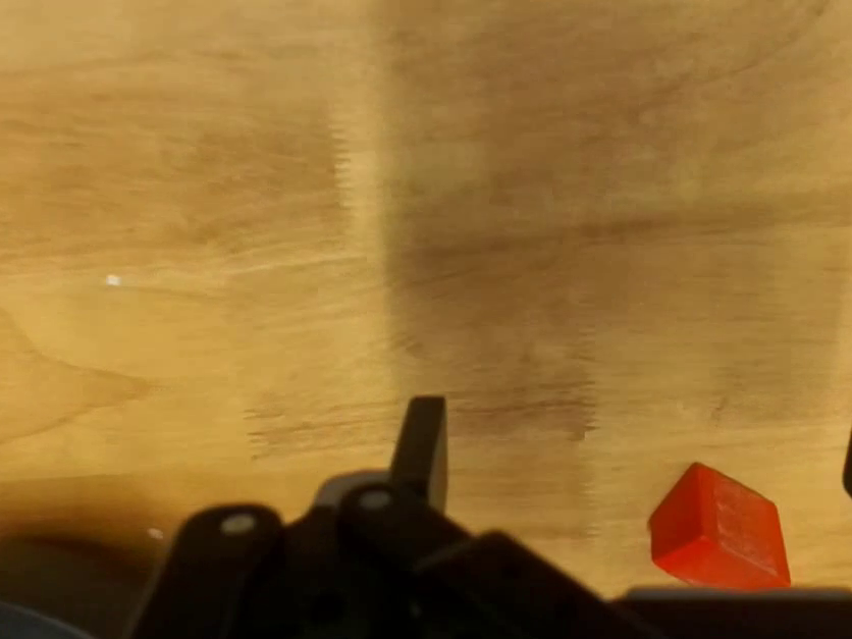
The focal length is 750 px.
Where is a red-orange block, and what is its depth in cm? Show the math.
Position in the image: (714, 521)
Opposite edges: (659, 505), (788, 570)
Size in the image = √((788 − 659)² + (570 − 505)²) = 144 px
Physical size ≈ 5.2 cm
Depth = focal length × physical size ÷ size in the image = 750 × 5.2 ÷ 144 = 27.1 cm
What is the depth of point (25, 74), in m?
0.249
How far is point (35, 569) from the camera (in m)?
0.261
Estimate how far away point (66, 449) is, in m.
0.295
